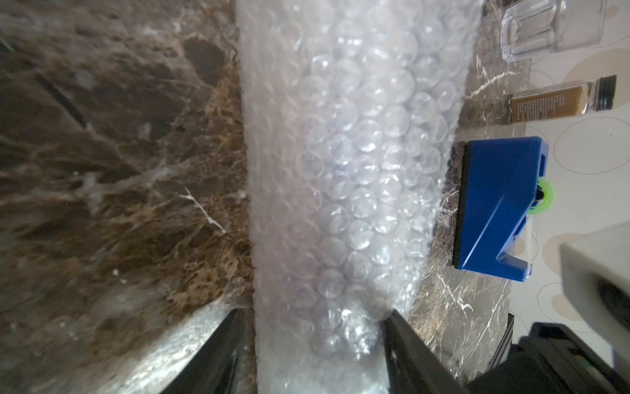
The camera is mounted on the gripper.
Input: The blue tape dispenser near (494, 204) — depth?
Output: Depth: 25 centimetres.
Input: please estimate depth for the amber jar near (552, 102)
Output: About 33 centimetres.
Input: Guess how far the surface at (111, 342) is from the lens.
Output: The depth is 8 centimetres.
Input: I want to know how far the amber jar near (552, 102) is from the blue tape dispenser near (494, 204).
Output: Around 22 centimetres.
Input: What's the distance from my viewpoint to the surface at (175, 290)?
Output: 9 centimetres.
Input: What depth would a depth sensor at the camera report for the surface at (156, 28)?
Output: Somewhere near 8 centimetres.
